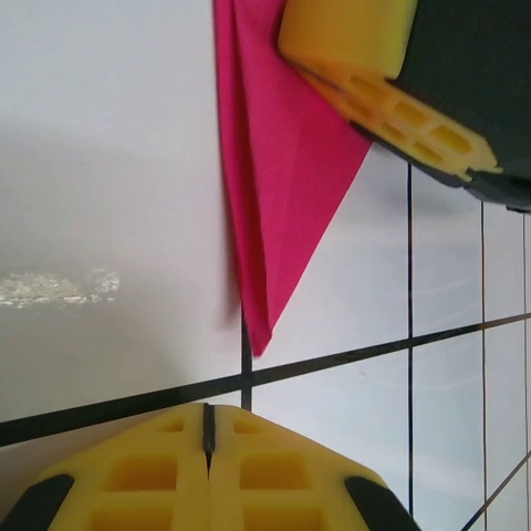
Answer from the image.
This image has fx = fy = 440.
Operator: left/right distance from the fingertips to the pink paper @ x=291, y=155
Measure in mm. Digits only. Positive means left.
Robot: -23
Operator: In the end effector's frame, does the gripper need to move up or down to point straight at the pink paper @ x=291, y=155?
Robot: up
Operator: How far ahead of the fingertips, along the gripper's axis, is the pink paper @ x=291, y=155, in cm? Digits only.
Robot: 5.5
